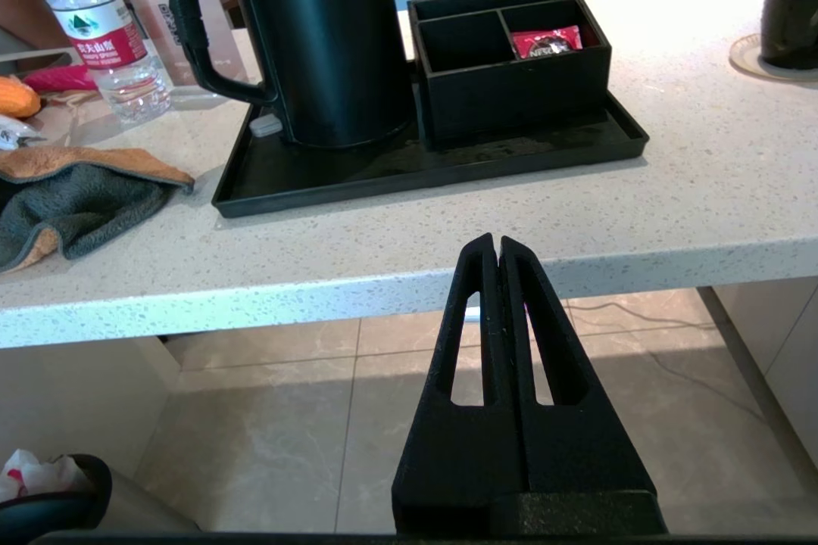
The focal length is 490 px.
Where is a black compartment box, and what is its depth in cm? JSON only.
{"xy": [488, 89], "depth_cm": 43.5}
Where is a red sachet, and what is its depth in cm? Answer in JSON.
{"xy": [535, 42], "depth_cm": 47.6}
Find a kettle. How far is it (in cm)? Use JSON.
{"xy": [334, 88], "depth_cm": 42.3}
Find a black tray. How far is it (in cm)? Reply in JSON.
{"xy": [280, 175], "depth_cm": 43.6}
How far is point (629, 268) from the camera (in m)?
0.34
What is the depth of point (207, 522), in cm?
108.9
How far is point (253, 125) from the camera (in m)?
0.46
